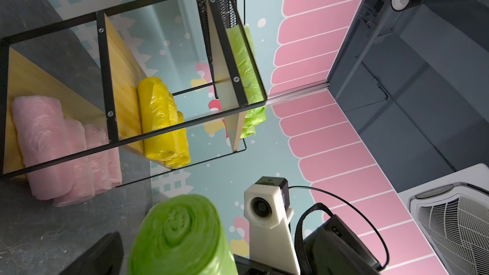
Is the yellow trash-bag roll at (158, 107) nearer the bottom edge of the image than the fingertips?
No.
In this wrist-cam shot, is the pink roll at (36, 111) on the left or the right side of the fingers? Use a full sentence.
With respect to the fingers, the pink roll at (36, 111) is located on the left.
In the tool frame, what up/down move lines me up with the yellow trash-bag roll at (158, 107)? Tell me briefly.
Move 3 centimetres down.
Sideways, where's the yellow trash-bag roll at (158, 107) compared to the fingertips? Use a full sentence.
For the fingers to line up with the yellow trash-bag roll at (158, 107), the hand should shift 10 centimetres left.
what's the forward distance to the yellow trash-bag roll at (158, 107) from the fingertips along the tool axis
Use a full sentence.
Along the gripper's pointing direction, the yellow trash-bag roll at (158, 107) lies ahead of the fingertips by 26 centimetres.
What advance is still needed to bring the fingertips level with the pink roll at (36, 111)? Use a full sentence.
The fingertips would draw level with the pink roll at (36, 111) after a forward move of 21 centimetres.
